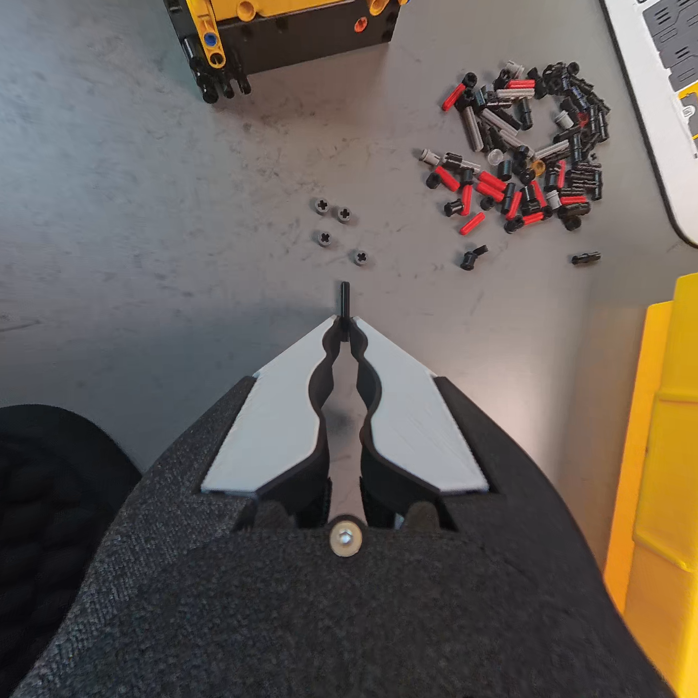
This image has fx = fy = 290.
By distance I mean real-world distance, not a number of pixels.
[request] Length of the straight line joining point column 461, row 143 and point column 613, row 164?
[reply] 0.101 metres
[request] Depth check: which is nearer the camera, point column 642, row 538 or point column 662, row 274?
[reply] point column 642, row 538
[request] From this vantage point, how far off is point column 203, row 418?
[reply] 0.080 metres
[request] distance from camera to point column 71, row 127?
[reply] 0.135 metres
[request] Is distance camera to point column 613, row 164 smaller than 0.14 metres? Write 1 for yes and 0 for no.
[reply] 0
